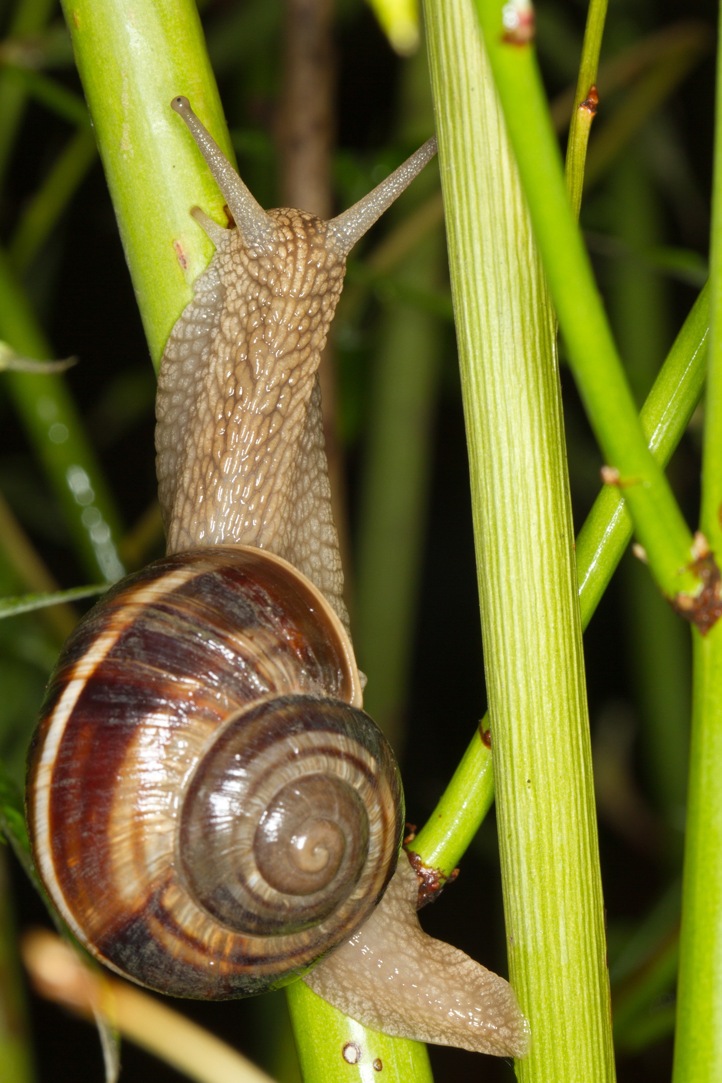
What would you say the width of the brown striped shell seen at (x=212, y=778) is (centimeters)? 3.5
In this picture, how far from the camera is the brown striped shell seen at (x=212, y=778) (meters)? 0.116
